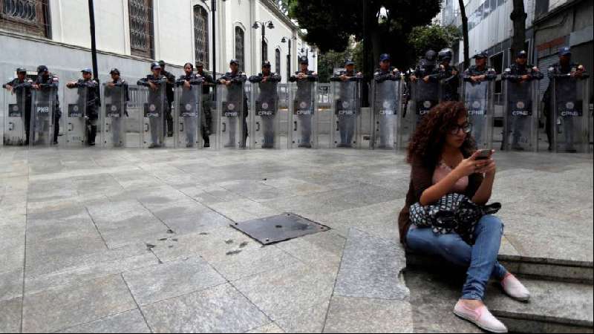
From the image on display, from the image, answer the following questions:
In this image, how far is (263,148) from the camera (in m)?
11.5

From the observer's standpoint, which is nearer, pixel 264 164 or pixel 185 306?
pixel 185 306

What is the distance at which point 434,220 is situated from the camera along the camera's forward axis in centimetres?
307

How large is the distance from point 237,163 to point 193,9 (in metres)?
22.8

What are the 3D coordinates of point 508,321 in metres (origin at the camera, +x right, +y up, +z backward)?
(1.24, -0.91, -2.79)

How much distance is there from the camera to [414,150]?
3240mm

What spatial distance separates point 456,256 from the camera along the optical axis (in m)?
3.00

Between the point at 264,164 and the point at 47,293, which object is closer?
the point at 47,293

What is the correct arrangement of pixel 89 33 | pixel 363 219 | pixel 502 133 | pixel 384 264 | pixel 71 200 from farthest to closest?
pixel 89 33 → pixel 502 133 → pixel 71 200 → pixel 363 219 → pixel 384 264

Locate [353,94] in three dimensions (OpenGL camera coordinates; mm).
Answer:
(1288, 1663, -10961)

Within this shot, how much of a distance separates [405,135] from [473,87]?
175 cm

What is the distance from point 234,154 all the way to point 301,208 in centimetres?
548

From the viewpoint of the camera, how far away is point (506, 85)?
10.1 meters

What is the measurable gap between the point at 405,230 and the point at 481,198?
57 centimetres

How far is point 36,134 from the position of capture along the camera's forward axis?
12.5m

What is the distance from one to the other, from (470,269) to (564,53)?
848 centimetres

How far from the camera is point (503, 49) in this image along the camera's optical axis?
77.5 ft

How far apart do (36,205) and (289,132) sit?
21.2 feet

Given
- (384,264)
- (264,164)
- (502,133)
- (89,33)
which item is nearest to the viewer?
(384,264)

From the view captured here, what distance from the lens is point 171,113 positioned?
12.0 m

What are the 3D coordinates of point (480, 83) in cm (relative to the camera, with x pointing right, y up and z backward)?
(390, 177, -1012)

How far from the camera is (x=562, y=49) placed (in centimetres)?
970

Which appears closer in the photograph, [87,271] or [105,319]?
[105,319]
